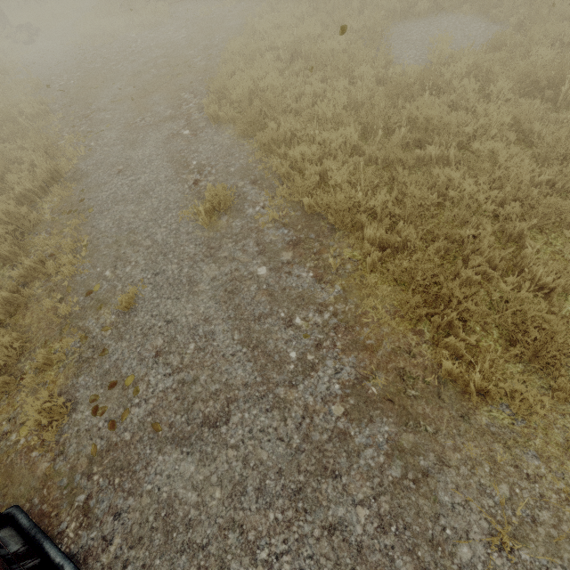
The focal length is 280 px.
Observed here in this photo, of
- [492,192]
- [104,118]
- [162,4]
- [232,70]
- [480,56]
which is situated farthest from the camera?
[162,4]

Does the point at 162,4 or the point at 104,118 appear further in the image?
the point at 162,4

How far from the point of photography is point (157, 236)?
5.27 metres

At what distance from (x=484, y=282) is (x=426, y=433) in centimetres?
208

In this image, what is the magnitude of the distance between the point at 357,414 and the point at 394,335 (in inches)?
41.5

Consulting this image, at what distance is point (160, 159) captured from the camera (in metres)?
6.66

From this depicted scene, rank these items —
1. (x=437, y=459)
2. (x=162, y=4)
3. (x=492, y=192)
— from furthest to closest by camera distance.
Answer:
(x=162, y=4) > (x=492, y=192) > (x=437, y=459)

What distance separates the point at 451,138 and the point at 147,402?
6.10 meters

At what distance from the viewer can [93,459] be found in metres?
3.37

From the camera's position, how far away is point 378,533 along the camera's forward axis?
2465 mm

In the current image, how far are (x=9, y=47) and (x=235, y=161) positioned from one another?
17903mm

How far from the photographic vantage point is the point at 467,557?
2.29 m

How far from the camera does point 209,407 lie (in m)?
3.46

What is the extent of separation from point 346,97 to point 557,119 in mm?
3605

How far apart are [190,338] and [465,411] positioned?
3.40 m

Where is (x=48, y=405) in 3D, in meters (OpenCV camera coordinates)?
(-2.87, 1.47, 3.46)

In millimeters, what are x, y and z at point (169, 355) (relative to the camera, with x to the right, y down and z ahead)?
(-1586, 973, 3918)

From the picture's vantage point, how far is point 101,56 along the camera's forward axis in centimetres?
1174

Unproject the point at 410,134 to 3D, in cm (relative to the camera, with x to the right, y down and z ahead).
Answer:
(242, -292, 550)

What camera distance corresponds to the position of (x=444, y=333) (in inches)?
135

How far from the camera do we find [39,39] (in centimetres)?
1528

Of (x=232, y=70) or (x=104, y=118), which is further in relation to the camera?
(x=104, y=118)
